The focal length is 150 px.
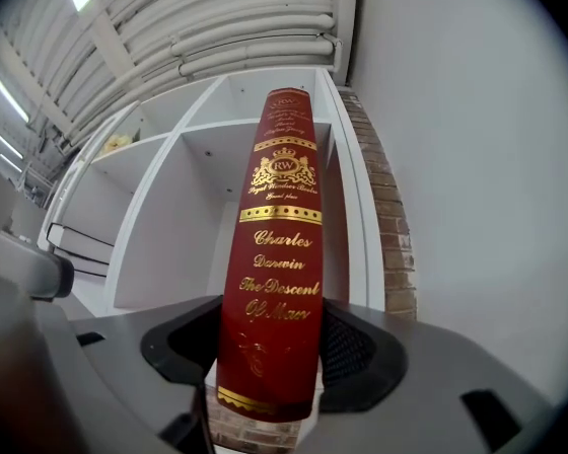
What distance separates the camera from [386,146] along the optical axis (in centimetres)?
55.5

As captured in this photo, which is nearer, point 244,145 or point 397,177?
point 244,145

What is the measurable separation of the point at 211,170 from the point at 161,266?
8.73 inches

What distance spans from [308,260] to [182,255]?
0.277 meters

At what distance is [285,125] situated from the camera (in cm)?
10.7

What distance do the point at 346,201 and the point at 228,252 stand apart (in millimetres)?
329

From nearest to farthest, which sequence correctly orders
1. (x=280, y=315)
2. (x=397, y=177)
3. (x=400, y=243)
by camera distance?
(x=280, y=315) → (x=400, y=243) → (x=397, y=177)

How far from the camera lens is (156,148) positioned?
23.8 cm

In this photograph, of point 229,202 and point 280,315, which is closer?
point 280,315

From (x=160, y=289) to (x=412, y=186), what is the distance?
2.335ft

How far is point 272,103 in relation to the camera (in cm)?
12.0

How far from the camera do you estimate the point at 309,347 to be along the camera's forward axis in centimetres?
6.5

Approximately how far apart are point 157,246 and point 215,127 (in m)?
0.214

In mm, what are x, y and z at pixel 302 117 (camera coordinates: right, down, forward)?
(17, -94, 114)

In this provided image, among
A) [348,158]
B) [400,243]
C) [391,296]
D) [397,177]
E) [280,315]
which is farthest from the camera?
[397,177]

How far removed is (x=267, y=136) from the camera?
106mm

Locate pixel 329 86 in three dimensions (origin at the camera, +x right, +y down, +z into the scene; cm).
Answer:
(10.2, -30.0, 25.4)

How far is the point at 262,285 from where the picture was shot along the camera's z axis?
71 millimetres

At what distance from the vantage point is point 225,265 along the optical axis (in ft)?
1.221

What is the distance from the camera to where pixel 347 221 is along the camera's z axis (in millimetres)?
135

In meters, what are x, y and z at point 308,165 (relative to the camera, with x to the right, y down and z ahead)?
(0.017, -0.042, 0.100)

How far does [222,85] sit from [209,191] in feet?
1.004

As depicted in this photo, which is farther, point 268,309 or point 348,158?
point 348,158
